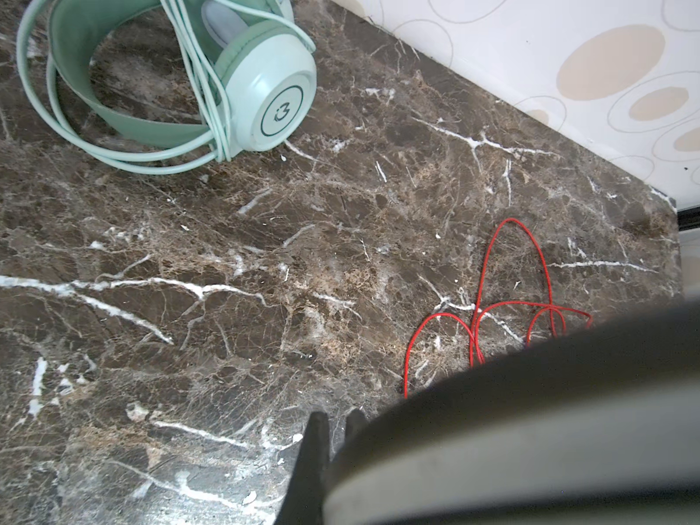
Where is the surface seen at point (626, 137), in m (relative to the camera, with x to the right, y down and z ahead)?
(0.448, -0.191, 0.505)

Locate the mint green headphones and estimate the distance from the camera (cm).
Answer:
[264,91], 22.4 cm

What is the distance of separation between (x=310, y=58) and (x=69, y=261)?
0.257m

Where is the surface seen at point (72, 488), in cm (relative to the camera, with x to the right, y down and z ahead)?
(-21.1, 16.0, 21.0)

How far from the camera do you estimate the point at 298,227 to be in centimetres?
30.9

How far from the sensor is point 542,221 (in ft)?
1.499

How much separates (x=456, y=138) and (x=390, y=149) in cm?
11.1

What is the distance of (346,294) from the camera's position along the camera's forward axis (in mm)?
318

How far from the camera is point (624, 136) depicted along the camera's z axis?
1.652 ft

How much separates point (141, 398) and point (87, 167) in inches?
7.58

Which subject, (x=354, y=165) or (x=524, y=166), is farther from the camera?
(x=524, y=166)

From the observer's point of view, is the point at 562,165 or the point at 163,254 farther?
the point at 562,165

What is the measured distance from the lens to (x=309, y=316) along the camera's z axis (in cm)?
29.9

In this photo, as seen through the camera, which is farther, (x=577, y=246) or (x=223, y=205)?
(x=577, y=246)

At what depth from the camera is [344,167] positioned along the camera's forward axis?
1.121ft

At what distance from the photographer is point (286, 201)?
309mm

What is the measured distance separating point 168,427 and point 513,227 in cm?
46.3

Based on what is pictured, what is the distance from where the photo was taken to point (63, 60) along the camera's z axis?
0.699 feet
